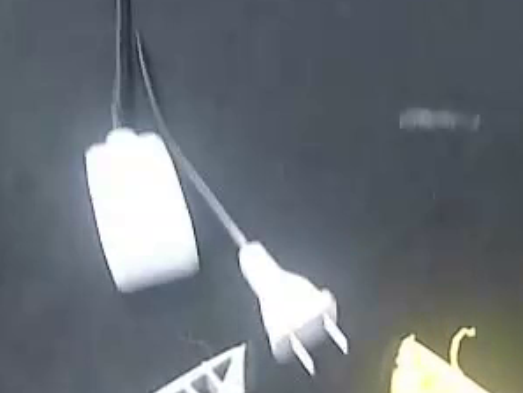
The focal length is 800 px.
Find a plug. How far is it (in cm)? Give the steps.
Location: (277, 286)
Edge pixels: (263, 315), (326, 291)
Apparent size = sqrt((326 - 263)^2 + (315 - 291)^2) = 67 px
True size: about 2.5 cm
Distance from the camera = focal length * true size / apparent size = 800 * 2.5 / 67 = 29.9 cm
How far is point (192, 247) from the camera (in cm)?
29.1
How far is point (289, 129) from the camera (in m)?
0.355
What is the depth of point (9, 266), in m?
0.306
